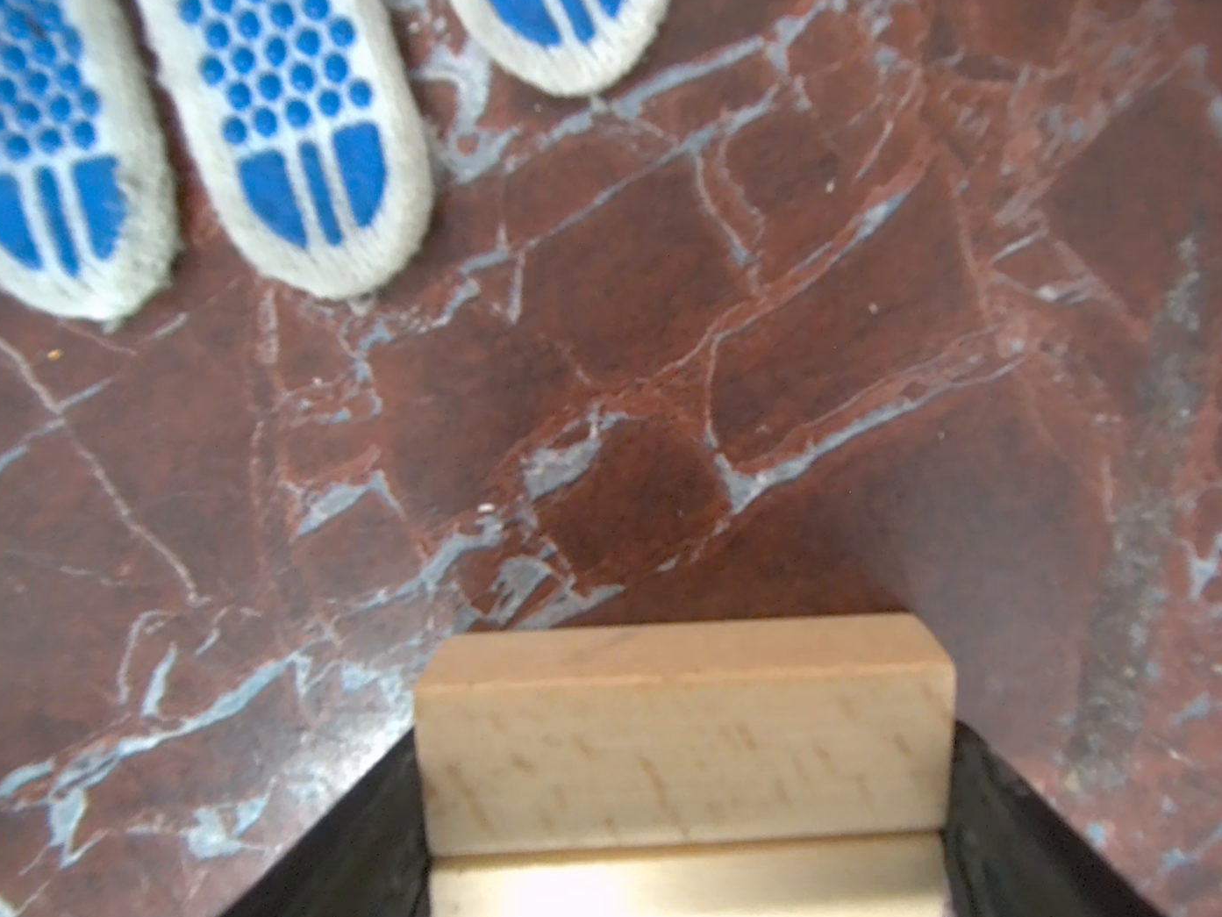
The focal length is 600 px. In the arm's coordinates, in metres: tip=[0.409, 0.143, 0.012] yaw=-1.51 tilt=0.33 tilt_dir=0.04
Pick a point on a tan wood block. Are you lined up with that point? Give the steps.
Tan wood block: at (596, 738)
Going straight down, the gripper lands at: (676, 748)
Error right in the picture ≈ -0.011 m
Error up in the picture ≈ 0.009 m
Picture right, in the arm's axes = (cos(yaw), sin(yaw)) = (cos(-1.51), sin(-1.51)) = (0.061, -0.998)
Picture up, in the arm's axes = (-sin(yaw), cos(yaw)) = (0.998, 0.061)
Move = error right × picture right + error up × picture up = -0.011 × (0.061, -0.998) + 0.009 × (0.998, 0.061) = (0.008, 0.012) m
Goal = tip + move = (0.409, 0.143) + (0.008, 0.012) = (0.417, 0.155) m
Length of the move = √(0.008² + 0.012²) = 0.014 m
Lined up (within 0.02 m)? 0.014 < 0.02, so yes
